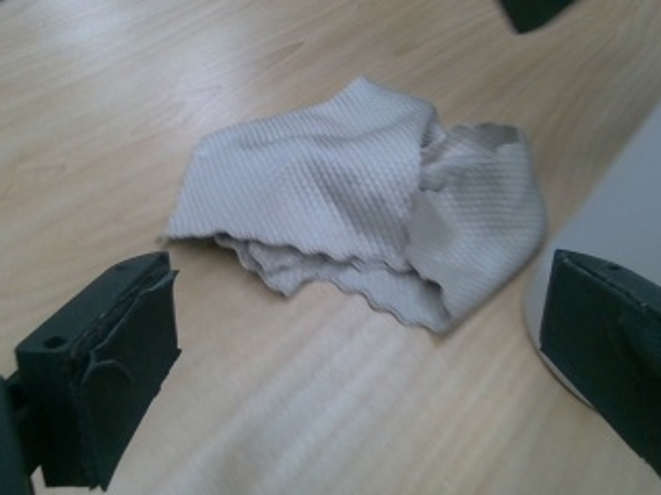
[request] More than 3.5 inches between the camera and point column 327, row 223? Return a boolean.
[reply] True
[request] Distance of point column 531, row 81 from the lens (inches)? Just the number.
[reply] 11.5
[request] Does point column 32, row 153 fall at a range of less than 6 inches from the camera? Return a boolean.
[reply] False
[request] Is point column 155, row 460 set back farther from the camera than point column 633, row 392? Return a boolean.
[reply] True
[request] Range to point column 368, row 328 (inches)? Just the number.
[reply] 7.0
[request] Find the distance between point column 209, row 380 and the camera. Give it in inches. Just the number.
[reply] 6.3
[request] How far is it from point column 633, row 392 over to point column 531, row 81 (inches)? Just the number.
[reply] 10.4
